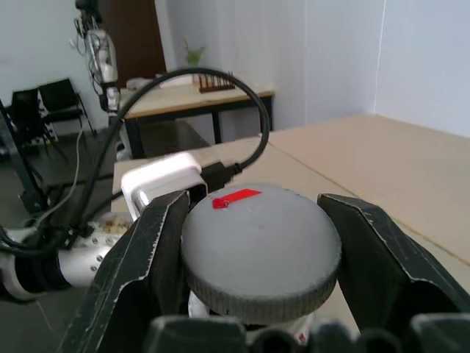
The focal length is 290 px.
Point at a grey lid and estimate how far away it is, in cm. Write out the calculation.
Pixel: (261, 257)
Edges: (182, 254), (340, 254)
Size in the image = 340 - 182 = 158 px
Physical size: about 4.3 cm
Distance = focal length * physical size / size in the image = 290 * 4.3 / 158 = 7.9 cm
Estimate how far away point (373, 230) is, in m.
0.068
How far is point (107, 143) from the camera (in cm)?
17.9
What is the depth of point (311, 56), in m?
1.028
